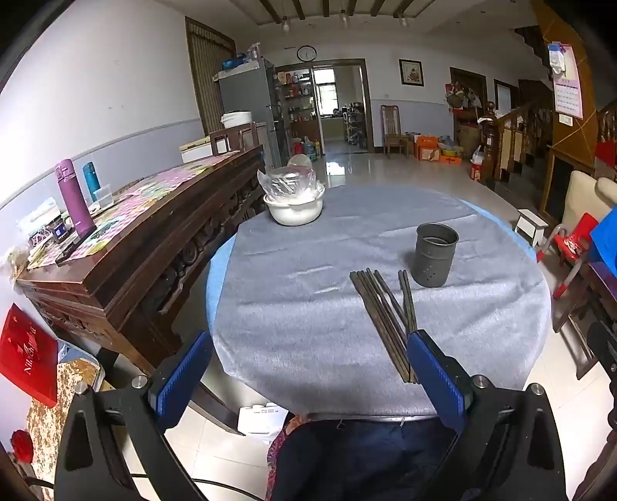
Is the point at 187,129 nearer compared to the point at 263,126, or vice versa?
the point at 187,129

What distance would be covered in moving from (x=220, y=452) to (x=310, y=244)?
0.86 m

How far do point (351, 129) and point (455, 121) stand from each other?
227.4cm

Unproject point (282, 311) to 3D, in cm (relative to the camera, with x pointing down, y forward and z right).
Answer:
(7.9, 40.0, -4.3)

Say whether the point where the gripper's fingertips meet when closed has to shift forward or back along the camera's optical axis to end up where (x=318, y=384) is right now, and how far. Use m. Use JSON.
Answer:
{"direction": "forward", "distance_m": 0.153}

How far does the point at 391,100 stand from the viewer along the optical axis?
138.50 inches

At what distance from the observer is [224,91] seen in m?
2.25

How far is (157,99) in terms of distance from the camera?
1330 mm

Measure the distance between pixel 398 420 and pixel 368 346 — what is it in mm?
120

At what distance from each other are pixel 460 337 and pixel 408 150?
4527mm

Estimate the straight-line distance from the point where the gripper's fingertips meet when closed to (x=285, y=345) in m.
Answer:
0.23

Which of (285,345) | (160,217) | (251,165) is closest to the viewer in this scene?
(285,345)

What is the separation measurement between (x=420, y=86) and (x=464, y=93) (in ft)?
3.40

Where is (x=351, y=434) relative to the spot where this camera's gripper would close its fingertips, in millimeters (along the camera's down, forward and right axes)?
(164, 94, 53)

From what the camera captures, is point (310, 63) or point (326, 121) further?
point (326, 121)

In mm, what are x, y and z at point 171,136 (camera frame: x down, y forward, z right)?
(-1151, 1624, -1206)

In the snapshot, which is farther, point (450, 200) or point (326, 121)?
point (326, 121)

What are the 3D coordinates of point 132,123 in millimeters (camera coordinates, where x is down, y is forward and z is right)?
(-1046, 1140, -1283)

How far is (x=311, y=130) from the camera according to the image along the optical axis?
158.51 inches

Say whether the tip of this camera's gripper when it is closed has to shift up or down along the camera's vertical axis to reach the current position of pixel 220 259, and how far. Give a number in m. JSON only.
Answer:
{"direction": "up", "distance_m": 0.049}

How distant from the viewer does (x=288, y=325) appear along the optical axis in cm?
37.2

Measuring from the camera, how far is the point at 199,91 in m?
1.88

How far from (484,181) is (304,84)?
3.58 metres

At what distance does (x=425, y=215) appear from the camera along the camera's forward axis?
625 millimetres

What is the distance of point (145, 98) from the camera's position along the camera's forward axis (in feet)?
3.89

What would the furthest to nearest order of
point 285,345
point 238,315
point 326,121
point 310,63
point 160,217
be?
point 326,121 > point 310,63 > point 160,217 > point 238,315 > point 285,345

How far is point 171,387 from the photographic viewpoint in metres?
0.07
